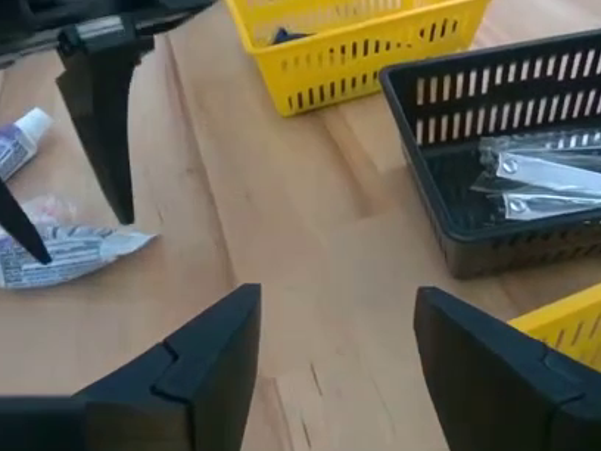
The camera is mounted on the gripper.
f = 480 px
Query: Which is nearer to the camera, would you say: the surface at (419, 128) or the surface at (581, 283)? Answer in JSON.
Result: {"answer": "surface at (581, 283)"}
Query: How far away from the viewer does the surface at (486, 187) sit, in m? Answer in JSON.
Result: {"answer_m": 0.239}
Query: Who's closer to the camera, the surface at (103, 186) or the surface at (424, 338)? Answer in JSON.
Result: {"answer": "surface at (424, 338)"}
